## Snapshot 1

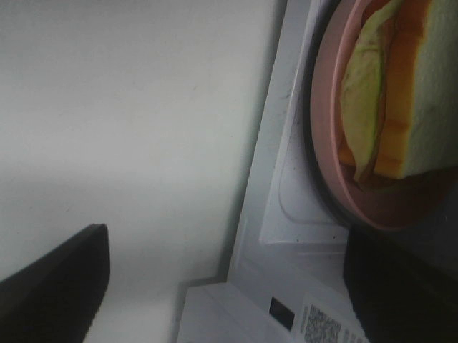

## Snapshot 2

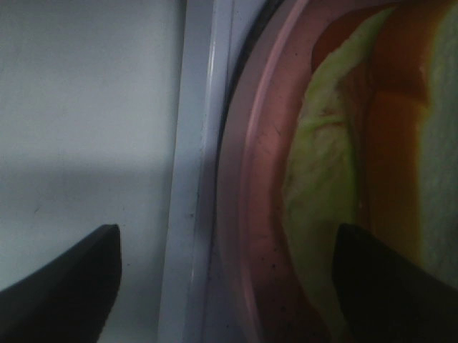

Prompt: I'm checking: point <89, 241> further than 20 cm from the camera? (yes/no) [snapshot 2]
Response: No

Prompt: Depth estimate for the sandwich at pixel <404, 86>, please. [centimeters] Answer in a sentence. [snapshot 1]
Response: The sandwich at pixel <404, 86> is at a depth of 26.8 cm.

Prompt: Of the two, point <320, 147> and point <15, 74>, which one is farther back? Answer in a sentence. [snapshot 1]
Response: Of point <320, 147> and point <15, 74>, the more distant from the viewpoint is point <320, 147>.

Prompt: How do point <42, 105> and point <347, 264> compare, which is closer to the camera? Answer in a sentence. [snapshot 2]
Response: Between point <42, 105> and point <347, 264>, the one that comes first in depth is point <347, 264>.

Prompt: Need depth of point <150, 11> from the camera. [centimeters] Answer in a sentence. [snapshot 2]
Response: The estimated depth of point <150, 11> from the camera is 17.4 cm.

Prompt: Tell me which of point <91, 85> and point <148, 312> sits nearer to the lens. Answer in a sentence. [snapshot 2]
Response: From the camera's viewpoint, the closer of point <91, 85> and point <148, 312> is point <91, 85>.

